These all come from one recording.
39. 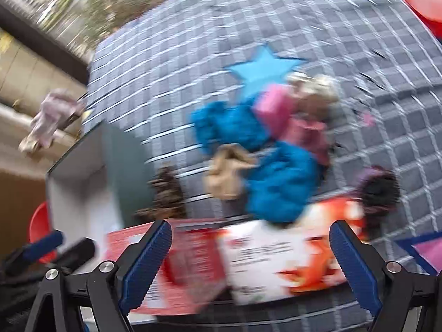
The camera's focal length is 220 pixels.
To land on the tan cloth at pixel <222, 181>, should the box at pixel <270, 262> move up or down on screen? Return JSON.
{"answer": "up"}
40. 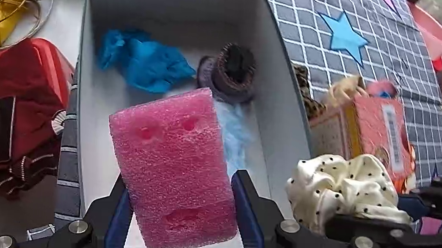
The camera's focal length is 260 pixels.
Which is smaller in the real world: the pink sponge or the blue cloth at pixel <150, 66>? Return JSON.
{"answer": "pink sponge"}
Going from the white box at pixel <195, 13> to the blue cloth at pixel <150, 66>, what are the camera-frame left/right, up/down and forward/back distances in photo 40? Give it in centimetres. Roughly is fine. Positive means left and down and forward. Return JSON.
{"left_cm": 5, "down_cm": 8, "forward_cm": -5}
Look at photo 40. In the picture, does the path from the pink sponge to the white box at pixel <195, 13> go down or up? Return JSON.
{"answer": "up"}
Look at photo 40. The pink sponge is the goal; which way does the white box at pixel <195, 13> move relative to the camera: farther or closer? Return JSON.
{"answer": "closer"}
